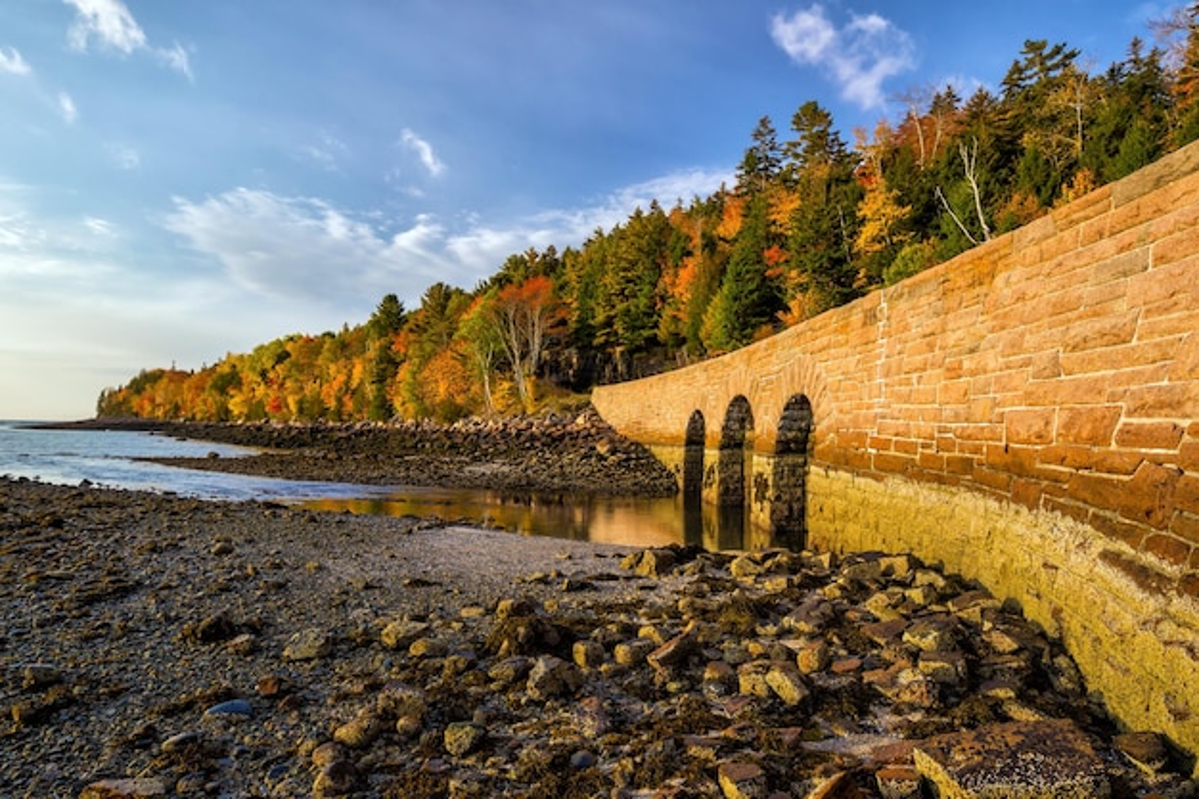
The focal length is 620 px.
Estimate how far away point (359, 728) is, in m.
3.385
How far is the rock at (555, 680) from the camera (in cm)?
400.4
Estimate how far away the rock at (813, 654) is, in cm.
427.9
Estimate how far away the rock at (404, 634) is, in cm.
479.7
